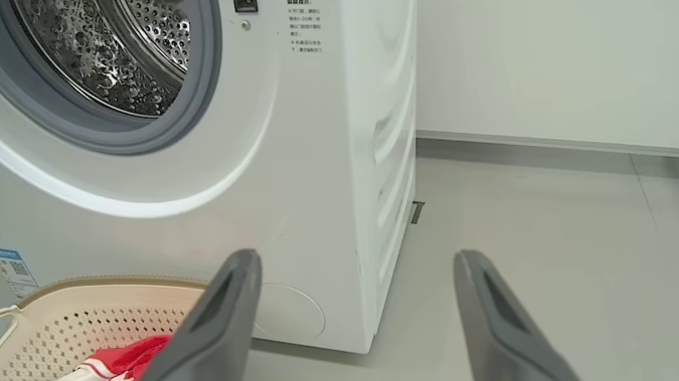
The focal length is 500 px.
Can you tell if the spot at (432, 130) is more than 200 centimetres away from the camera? No.
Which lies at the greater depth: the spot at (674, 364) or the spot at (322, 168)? The spot at (674, 364).
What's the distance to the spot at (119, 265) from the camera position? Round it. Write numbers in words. Sixty-seven centimetres.
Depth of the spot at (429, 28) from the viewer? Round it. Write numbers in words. One hundred three centimetres.
